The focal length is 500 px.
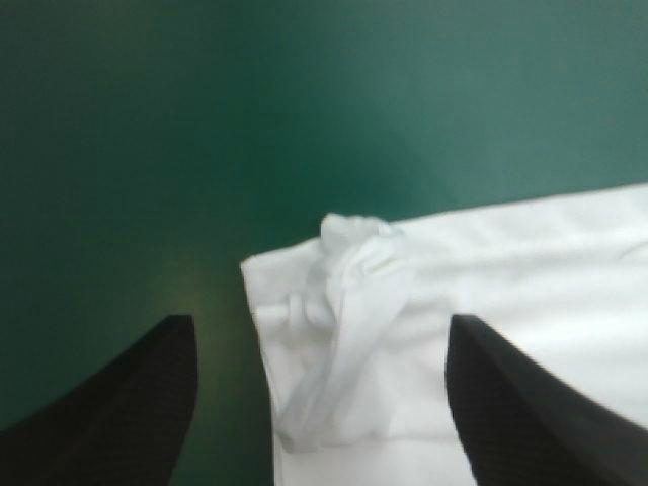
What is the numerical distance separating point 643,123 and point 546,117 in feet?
0.103

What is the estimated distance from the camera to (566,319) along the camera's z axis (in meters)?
0.184

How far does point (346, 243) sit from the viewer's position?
0.627 feet

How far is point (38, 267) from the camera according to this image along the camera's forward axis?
211 mm

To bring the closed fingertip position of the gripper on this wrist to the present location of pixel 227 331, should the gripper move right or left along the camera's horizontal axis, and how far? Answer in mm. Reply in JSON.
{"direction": "left", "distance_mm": 39}

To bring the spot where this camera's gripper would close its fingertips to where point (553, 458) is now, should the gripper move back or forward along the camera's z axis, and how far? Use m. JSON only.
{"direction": "back", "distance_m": 0.050}

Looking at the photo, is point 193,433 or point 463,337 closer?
point 463,337

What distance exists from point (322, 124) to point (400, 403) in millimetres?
112

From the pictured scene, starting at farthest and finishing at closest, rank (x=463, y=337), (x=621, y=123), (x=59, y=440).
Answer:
(x=621, y=123), (x=463, y=337), (x=59, y=440)

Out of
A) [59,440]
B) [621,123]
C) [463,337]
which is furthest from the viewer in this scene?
[621,123]

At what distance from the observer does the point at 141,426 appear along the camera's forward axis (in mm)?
88

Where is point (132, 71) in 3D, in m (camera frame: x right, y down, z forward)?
(-0.072, -0.056, 0.194)

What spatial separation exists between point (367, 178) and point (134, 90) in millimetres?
96

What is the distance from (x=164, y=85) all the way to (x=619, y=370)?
19.8 cm

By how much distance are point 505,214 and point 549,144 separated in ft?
0.093

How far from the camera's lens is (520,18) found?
17.2cm

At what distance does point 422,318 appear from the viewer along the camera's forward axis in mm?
191

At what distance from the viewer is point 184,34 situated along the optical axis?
0.619ft

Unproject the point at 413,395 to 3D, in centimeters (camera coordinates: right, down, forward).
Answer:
(3.6, 6.9, 19.5)

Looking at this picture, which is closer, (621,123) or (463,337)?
(463,337)

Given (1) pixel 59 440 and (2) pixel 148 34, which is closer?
(1) pixel 59 440

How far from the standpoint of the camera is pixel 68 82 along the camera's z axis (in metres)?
0.198

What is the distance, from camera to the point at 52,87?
19.9 centimetres

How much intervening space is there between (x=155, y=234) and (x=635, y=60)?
18.4 centimetres

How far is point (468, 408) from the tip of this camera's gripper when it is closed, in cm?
3.4

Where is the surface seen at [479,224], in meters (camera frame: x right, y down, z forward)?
(0.058, 0.002, 0.184)

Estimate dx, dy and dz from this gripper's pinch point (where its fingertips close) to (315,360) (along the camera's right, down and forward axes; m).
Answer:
(-0.003, 0.024, 0.076)
